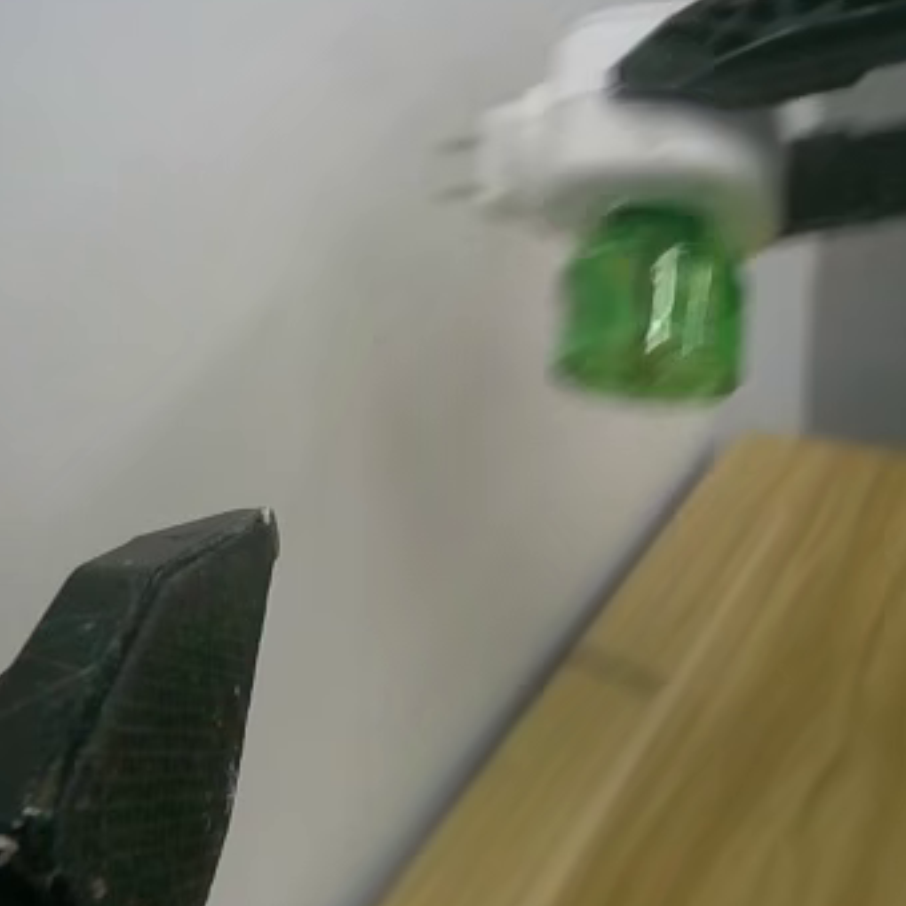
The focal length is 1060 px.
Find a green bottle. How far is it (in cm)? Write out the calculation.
Position in the image: (654, 326)
Endpoints: (650, 203), (650, 398)
Span in pixels = 398 - 203 = 195 px
Physical span ~ 4.1 cm
Depth = focal length * physical span / span in pixels = 1060 * 4.1 / 195 = 22.3 cm
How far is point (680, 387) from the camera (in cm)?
22.4
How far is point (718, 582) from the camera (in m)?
0.481
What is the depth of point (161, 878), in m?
0.071
